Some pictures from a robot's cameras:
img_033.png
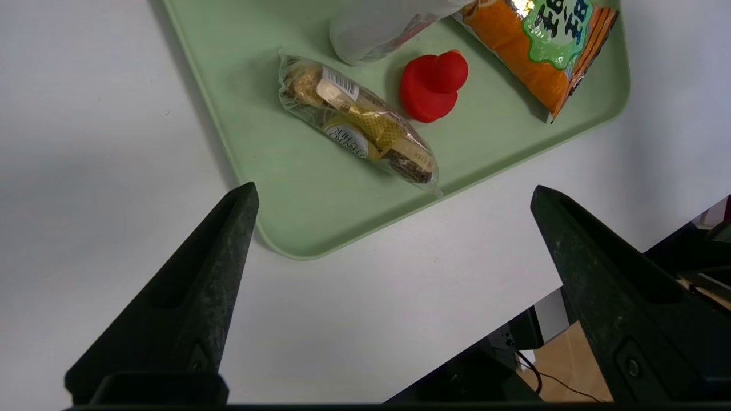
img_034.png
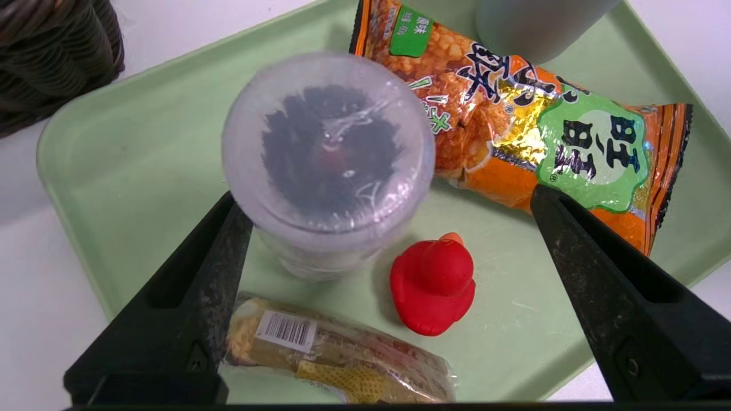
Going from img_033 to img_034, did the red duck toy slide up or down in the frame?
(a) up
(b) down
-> (b)
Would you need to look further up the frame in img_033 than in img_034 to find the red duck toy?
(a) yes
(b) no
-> (a)
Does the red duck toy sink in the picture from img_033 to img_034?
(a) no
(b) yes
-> (b)
